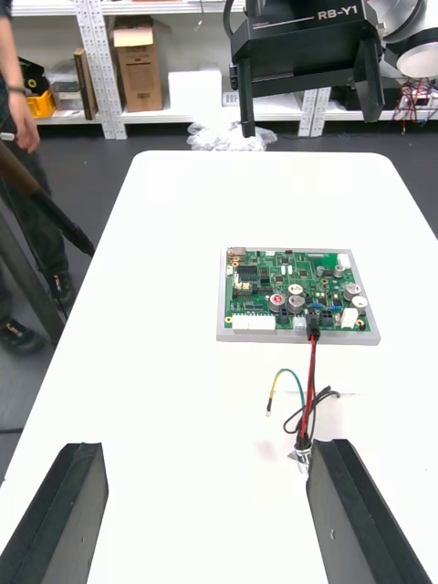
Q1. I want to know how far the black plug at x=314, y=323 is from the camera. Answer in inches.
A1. 16.9 inches

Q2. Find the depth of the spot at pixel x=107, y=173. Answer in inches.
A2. 90.3 inches

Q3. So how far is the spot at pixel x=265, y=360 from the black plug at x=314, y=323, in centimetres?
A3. 17.4 centimetres

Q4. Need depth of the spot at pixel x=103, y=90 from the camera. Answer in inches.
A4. 93.3 inches

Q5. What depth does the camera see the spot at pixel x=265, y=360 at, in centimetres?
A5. 58.1 centimetres

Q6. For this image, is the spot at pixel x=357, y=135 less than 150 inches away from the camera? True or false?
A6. true

